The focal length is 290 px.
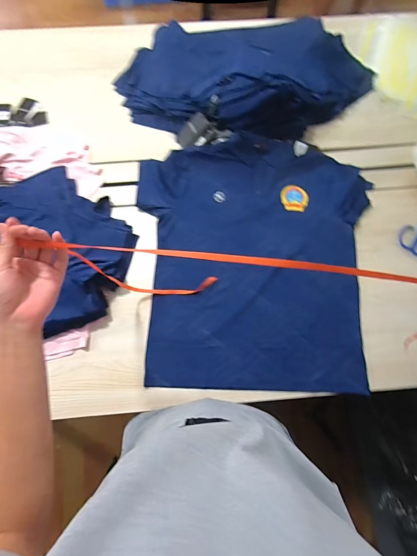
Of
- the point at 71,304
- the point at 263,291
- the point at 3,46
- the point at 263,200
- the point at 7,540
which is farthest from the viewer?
the point at 3,46

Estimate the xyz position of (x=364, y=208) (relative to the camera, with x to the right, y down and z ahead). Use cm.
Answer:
(43.6, -19.6, 82.6)

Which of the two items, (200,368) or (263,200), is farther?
(263,200)

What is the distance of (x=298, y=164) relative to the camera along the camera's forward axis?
33.61 inches

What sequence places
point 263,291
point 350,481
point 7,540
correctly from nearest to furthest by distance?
point 7,540
point 263,291
point 350,481

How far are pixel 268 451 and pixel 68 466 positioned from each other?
129.6 cm

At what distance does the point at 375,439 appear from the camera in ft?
3.963

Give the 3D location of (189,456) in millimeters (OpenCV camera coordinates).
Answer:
(-23, 209, 345)

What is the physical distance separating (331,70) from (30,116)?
35.98 inches

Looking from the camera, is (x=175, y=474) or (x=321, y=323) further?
(x=321, y=323)

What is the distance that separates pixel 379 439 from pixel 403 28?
1.487 m

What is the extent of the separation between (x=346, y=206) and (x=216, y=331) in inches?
19.33

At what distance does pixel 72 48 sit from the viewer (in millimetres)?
934

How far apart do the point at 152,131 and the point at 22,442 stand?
81.4 centimetres

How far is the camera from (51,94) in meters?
0.894

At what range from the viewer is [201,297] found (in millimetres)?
737

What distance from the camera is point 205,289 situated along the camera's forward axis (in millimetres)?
741

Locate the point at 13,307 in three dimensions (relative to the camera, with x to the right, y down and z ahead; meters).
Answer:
(-0.230, 0.035, 0.347)

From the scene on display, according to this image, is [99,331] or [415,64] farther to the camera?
[415,64]

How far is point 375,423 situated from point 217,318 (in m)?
0.965

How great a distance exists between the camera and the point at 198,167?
0.831m

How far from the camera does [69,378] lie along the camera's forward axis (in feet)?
2.127

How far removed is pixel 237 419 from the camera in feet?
1.557
